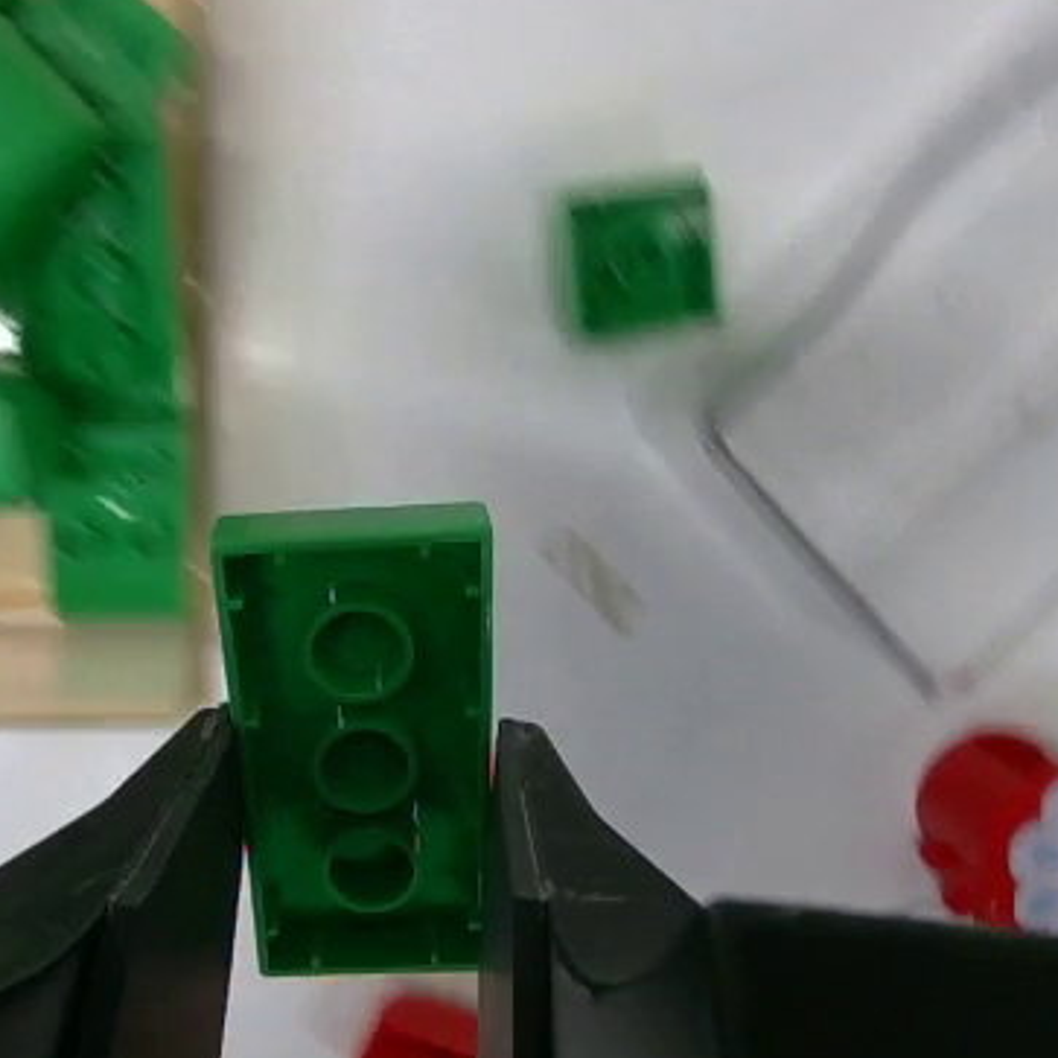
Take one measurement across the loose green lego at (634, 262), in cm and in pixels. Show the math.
Real span ≈ 3.2 cm
Edges: (623, 185), (646, 335)
Span in pixels = √((646 - 623)² + (335 - 185)²) = 152 px
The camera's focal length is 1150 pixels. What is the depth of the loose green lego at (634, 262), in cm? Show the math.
Distance = focal length · real span / span in pixels = 1150 · 3.2 / 152 = 24.2 cm
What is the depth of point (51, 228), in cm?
22.2
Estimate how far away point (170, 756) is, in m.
0.127
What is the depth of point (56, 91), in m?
0.208
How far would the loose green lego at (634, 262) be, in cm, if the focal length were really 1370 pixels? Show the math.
Distance = focal length · real span / span in pixels = 1370 · 3.2 / 152 = 28.8 cm
